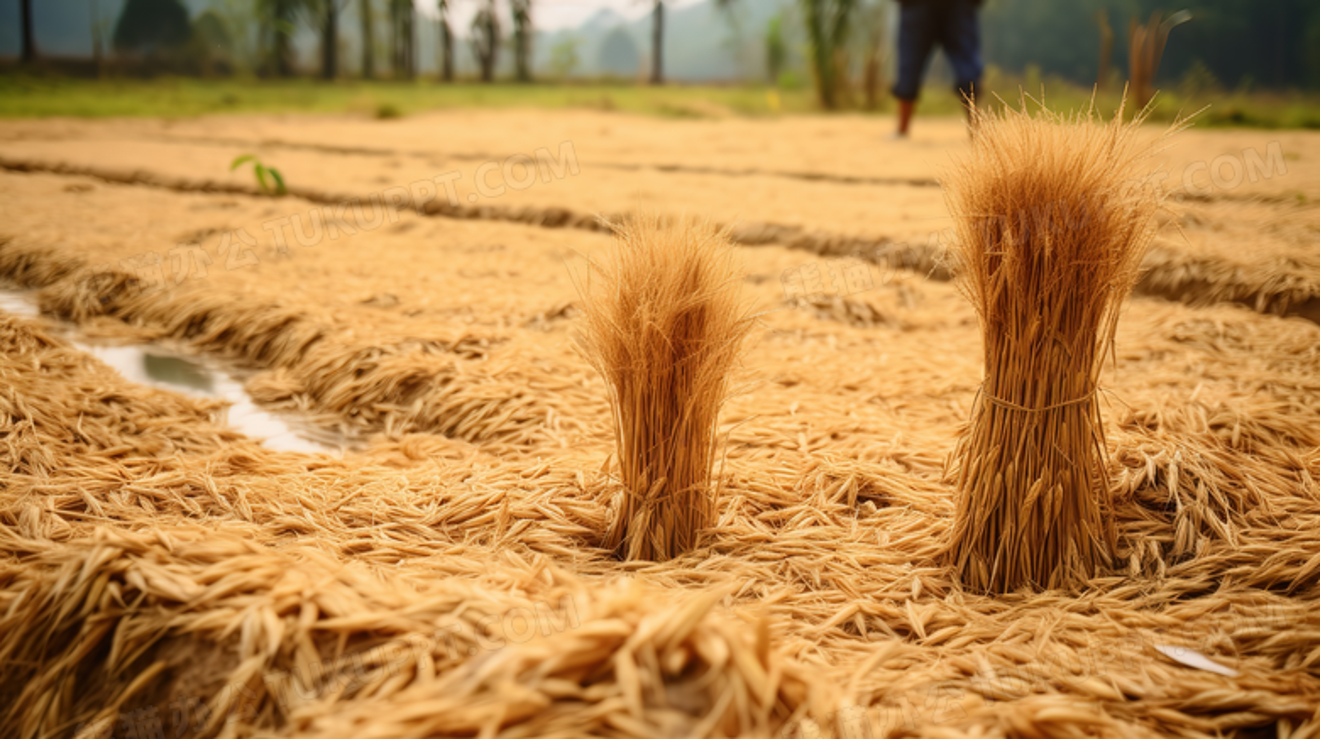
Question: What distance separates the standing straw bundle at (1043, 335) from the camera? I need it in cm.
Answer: 147.0 centimetres

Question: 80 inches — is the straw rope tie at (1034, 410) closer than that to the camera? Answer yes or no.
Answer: yes

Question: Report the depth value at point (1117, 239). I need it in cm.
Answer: 142.9 centimetres

